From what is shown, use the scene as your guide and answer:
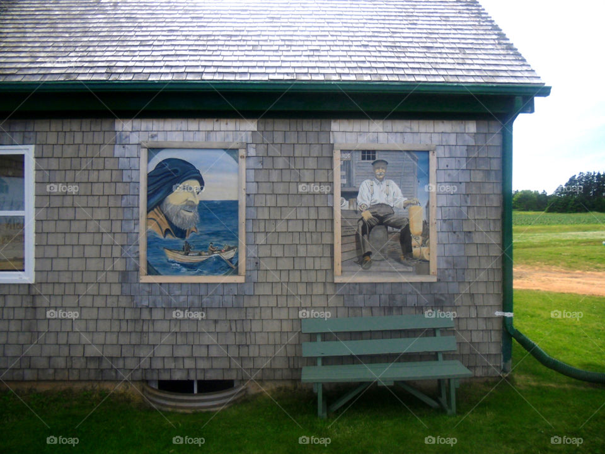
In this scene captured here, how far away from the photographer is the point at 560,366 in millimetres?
5445

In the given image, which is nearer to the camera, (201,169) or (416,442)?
(416,442)

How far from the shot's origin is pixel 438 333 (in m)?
5.29

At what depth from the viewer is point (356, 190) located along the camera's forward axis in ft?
18.1

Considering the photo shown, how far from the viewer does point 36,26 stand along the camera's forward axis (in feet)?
21.8

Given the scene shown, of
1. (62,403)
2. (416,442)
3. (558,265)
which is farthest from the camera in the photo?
(558,265)

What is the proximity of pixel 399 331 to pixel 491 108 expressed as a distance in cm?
321

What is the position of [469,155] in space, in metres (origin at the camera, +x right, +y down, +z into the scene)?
(2.24, -0.96, 5.60)

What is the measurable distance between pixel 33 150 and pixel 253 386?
4223 mm

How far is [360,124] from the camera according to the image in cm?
555

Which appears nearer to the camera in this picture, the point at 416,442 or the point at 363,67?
the point at 416,442

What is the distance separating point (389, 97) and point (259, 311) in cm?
329

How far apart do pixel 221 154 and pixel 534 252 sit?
20.1 m

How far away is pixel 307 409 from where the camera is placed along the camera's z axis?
16.2 feet

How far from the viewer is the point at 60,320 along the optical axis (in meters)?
5.41

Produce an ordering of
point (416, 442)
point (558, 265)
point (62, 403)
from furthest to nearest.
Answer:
1. point (558, 265)
2. point (62, 403)
3. point (416, 442)

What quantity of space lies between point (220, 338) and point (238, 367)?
17.7 inches

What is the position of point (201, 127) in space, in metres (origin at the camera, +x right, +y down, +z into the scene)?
(-1.33, -1.31, 5.50)

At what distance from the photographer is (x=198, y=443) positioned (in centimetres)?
425

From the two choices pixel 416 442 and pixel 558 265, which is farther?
pixel 558 265

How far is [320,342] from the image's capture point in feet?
16.9

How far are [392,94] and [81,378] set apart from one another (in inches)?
216

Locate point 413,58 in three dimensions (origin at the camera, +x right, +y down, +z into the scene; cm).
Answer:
(159, -240, 594)
